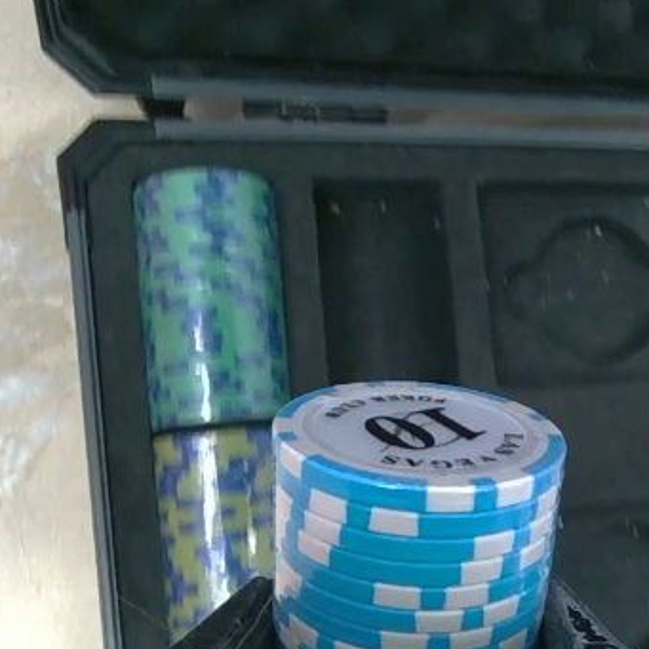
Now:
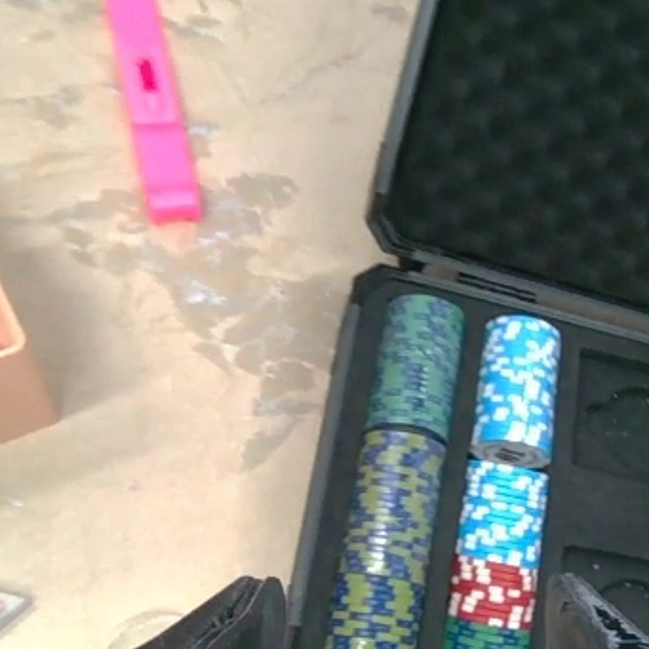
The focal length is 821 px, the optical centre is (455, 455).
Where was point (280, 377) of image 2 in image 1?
[15, 335]
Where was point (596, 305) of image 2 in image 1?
[489, 102]
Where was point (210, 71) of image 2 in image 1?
out of view
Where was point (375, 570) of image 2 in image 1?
out of view
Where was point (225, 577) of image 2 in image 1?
out of view
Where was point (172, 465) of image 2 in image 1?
out of view
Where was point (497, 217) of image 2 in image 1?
out of view
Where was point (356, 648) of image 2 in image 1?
out of view
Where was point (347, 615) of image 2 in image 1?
out of view
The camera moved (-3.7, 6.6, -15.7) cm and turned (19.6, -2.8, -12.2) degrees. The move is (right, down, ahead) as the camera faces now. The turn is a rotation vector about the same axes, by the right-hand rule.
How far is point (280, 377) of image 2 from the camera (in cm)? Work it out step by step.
In image 1: (15, 335)
Lens distortion: small
Corrected for the turn = (15, 335) rotated by (-19.6, 2.8, 12.2) degrees = (74, 532)
Disparity in x = 74 − 280 = -206 px
Pixels from centre = 74 − 455 = -381 px
Depth = (focal length × move right − pixels from centre × move ahead) ÷ disparity = (821 × (-3.7) − (-381) × (-15.7)) ÷ (-206) = (-3037.7 − 5981.7) ÷ (-206) = -9019.4 ÷ (-206) = 43.8 cm
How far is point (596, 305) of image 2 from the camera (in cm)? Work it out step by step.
In image 1: (489, 102)
Lens distortion: small
Corrected for the turn = (489, 102) rotated by (-19.6, 2.8, 12.2) degrees = (565, 417)
Disparity in y = 417 − 305 = 112 px
Pixels from centre = 417 − 455 = -38 px
Depth = (focal length × move down − pixels from centre × move ahead) ÷ disparity = (821 × 6.6 − (-38) × (-15.7)) ÷ 112 = (5418.6 − 596.6) ÷ 112 = 4822 ÷ 112 = 43.1 cm
